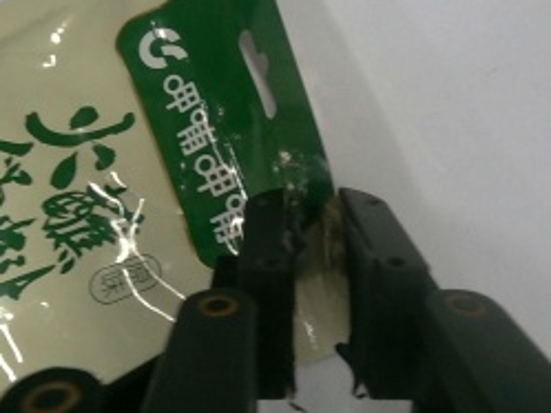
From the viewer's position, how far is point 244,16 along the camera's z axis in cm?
10.0

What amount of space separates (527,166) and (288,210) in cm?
5.7

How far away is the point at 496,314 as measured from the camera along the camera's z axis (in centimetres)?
6.6

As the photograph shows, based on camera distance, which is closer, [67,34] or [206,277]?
[206,277]

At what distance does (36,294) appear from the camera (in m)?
0.12

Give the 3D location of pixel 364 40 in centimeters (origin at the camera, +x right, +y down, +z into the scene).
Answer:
(2.2, -4.1, 11.8)

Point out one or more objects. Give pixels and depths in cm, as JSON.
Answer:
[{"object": "glossy cream-and-green foil pouch", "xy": [25, 193], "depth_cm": 12.2}]

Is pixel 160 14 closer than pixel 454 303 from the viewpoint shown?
No

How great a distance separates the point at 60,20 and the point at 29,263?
7.0cm

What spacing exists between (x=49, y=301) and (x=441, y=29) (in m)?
0.11

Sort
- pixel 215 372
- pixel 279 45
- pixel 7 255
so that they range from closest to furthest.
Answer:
pixel 215 372
pixel 279 45
pixel 7 255

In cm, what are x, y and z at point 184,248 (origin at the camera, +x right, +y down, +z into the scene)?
(-2.1, 1.0, 11.3)

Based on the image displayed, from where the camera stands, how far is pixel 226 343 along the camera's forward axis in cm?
6.1

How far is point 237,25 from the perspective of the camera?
101 mm

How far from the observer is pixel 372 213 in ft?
0.28

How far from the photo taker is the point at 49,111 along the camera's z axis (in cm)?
12.7

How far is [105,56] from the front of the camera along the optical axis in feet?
0.42
